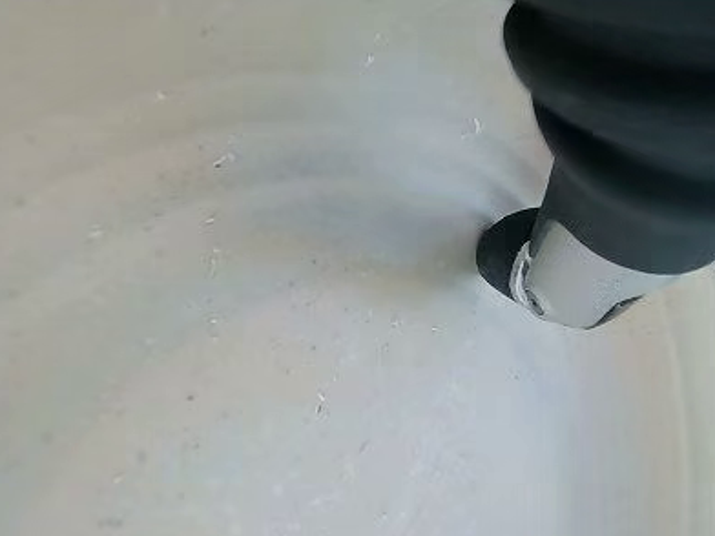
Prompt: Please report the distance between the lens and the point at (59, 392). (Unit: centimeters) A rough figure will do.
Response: That's 10 cm.

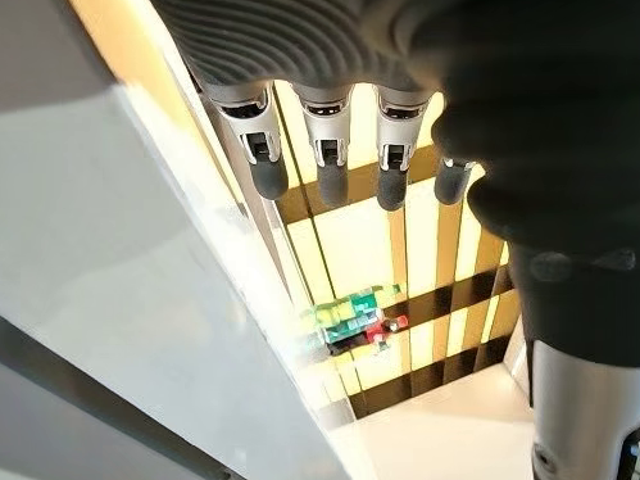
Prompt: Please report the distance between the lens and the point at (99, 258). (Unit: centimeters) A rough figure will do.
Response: That's 9 cm.

